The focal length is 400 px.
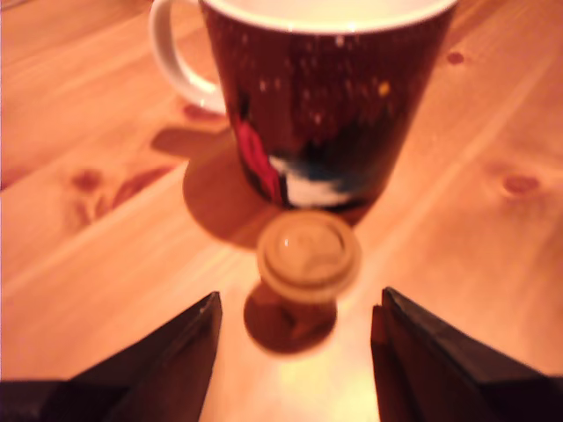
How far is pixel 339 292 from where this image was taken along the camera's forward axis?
109mm

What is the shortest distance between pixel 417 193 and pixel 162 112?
13.2 centimetres

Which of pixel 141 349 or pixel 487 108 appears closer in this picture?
pixel 141 349

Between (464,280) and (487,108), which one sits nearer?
(464,280)

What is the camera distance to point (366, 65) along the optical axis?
0.103 metres

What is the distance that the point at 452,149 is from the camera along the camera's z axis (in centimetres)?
18.3

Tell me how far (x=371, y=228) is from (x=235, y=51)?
8.3cm

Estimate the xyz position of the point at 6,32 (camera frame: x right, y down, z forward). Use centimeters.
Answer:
(-18.4, -12.1, 26.2)

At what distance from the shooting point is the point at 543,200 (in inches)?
6.42

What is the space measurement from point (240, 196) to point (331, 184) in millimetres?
44

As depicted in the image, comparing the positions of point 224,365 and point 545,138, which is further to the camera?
point 545,138

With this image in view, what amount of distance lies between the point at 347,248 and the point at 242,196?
66 mm

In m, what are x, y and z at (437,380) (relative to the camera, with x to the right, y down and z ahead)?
(0.033, 0.036, 0.087)

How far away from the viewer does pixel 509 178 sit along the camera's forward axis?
0.561ft

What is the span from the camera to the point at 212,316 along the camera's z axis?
0.375 feet

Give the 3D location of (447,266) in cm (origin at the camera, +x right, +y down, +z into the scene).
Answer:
(5.9, 1.9, 14.4)

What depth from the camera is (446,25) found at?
0.109m

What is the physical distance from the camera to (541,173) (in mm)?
173

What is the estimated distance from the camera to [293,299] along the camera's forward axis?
109mm

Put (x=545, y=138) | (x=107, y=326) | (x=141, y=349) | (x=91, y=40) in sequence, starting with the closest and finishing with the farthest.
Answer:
(x=141, y=349)
(x=107, y=326)
(x=545, y=138)
(x=91, y=40)

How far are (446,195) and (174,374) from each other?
0.127m

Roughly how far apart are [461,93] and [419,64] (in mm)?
116

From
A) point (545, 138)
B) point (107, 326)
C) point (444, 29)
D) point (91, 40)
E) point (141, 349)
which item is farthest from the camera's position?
point (91, 40)
